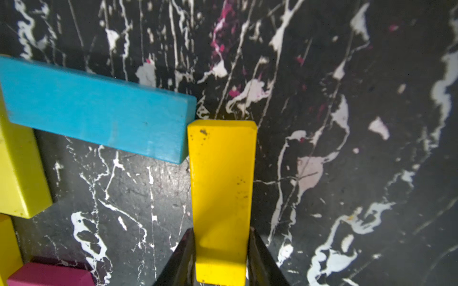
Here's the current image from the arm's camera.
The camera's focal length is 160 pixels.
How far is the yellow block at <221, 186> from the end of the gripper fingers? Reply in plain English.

Right now, the yellow block at <221, 186> is 3.9 centimetres from the gripper tips.

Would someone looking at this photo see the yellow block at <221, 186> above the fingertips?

Yes.

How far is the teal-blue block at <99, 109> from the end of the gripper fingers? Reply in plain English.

Right now, the teal-blue block at <99, 109> is 9.0 centimetres from the gripper tips.

